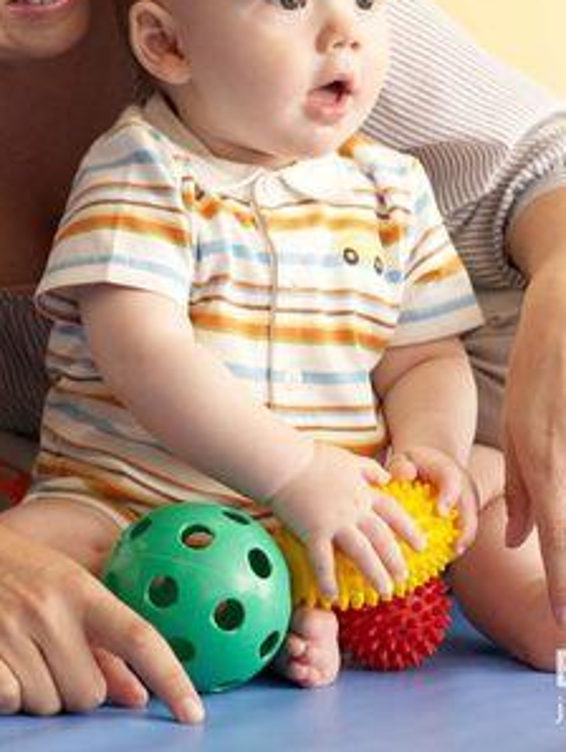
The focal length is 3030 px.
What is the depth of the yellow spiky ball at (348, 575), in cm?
142.3
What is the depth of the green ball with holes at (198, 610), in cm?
139.4
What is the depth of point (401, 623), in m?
1.458
